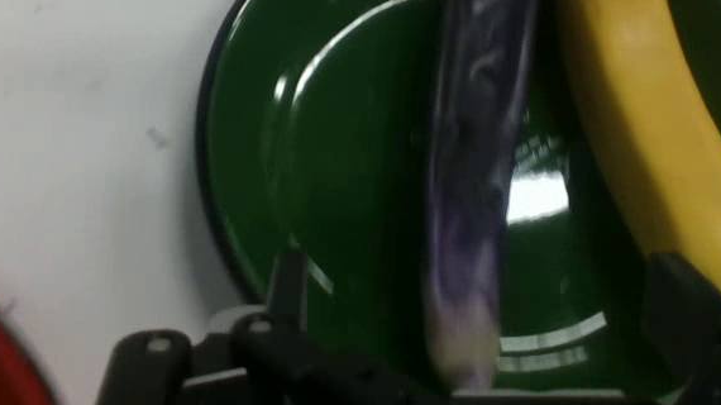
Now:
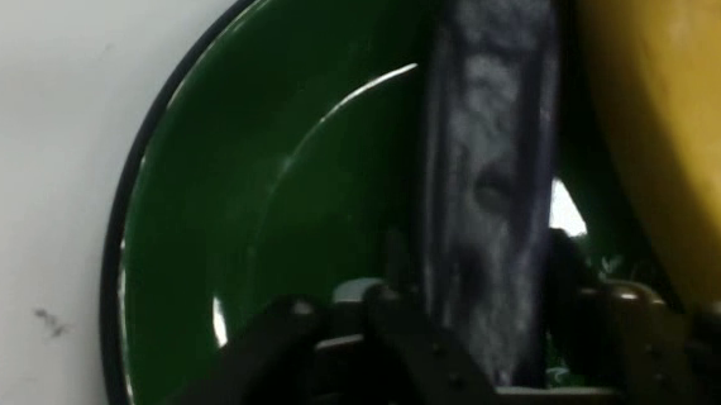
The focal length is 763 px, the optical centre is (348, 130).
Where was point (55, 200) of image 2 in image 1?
[164, 40]
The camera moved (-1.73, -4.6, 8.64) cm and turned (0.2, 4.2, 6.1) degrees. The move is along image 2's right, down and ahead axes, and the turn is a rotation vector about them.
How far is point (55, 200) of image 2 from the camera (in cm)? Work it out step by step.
Same point in image 1: (164, 40)
Lens distortion: small
Without the rotation = (164, 40) rotated by (-0.2, -4.2, -6.1) degrees = (95, 64)
Shift in y = 64 - 200 = -136 px
Pixels from centre = 64 - 130 = -66 px
Depth = (focal length * move down - pixels from centre * move ahead) / shift = (763 * (-4.6) - (-66) * 8.64) / (-136) = (-3509.8 - (-570.24)) / (-136) = -2939.56 / (-136) = 21.6 cm
